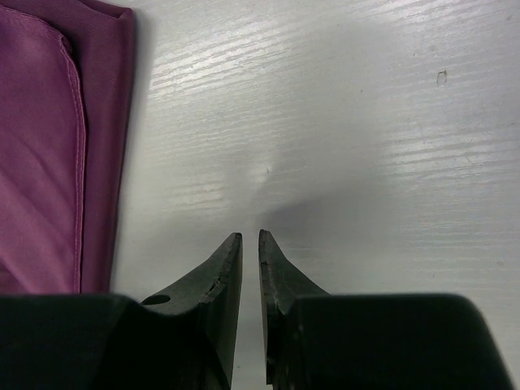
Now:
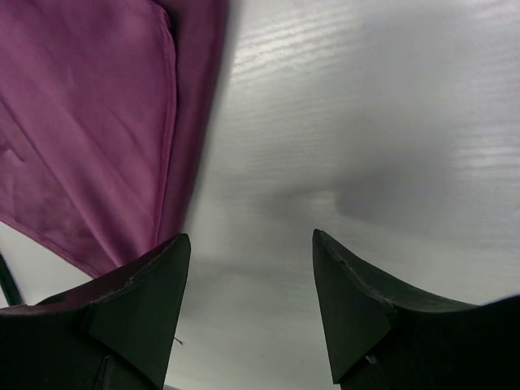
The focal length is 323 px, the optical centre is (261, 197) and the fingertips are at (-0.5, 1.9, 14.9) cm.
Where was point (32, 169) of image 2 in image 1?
out of view
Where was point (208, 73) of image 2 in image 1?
[120, 95]
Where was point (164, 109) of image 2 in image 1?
[74, 135]
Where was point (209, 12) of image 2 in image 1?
[113, 32]
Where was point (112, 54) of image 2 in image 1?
[11, 75]
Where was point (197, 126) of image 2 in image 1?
[112, 150]
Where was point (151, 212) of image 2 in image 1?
[69, 241]
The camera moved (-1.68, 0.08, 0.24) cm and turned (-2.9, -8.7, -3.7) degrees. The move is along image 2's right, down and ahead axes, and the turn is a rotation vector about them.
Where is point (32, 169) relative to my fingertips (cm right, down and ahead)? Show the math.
Same point in image 1: out of view, so can't triangulate
Estimated depth ~ 26.3 cm
Right of the camera ~ -19.0 cm
Down from the camera ~ -2.3 cm
From the fingertips = (right, down, depth) - fingertips = (-19.0, -2.3, 26.3) - (-0.5, 1.9, 14.9) = (-18.5, -4.2, 11.4) cm
If I closed now, would that point be between the fingertips? no
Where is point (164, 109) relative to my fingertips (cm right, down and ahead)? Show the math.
Same point in image 1: (74, 135)
Lens distortion: small
Corrected for the turn = (74, 135) rotated by (2.9, 8.7, 3.7) degrees = (137, 113)
Disparity in x = 137 - 164 = -27 px
Pixels from centre = 137 - 261 = -124 px
Depth = (focal length * move right - pixels from centre * move ahead) / disparity = (323 * (-1.68) - (-124) * 0.24) / (-27) = (-542.64 - (-29.76)) / (-27) = -512.88 / (-27) = 19.0 cm
Right of the camera = (x - centre x) * depth / focal length = (164 - 261) * 19.0 / 323 = -5.7 cm
Down from the camera = (y - centre y) * depth / focal length = (109 - 197) * 19.0 / 323 = -5.2 cm
From the fingertips = (right, down, depth) - fingertips = (-5.7, -5.2, 19.0) - (-0.5, 1.9, 14.9) = (-5.2, -7.1, 4.1) cm
If I closed now, would that point be between the fingertips? no
